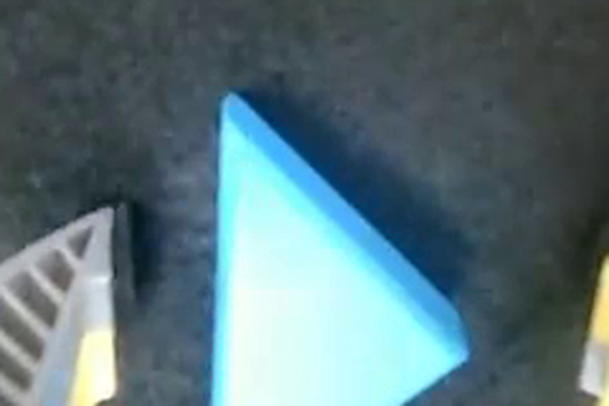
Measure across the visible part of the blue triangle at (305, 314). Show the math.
Physical span ≈ 2.5 cm
Endpoints: (214, 311), (463, 320)
Apparent span = √((463 − 214)² + (320 − 311)²) = 249 px
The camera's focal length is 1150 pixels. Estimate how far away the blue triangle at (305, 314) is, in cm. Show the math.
Depth = focal length × physical span ÷ apparent span = 1150 × 2.5 ÷ 249 = 11.5 cm
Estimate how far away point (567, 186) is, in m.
0.108
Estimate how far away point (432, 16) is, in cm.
10.0
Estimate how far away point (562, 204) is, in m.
0.109
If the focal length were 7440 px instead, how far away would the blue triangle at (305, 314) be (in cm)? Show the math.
Depth = focal length × physical span ÷ apparent span = 7440 × 2.5 ÷ 249 = 74.7 cm
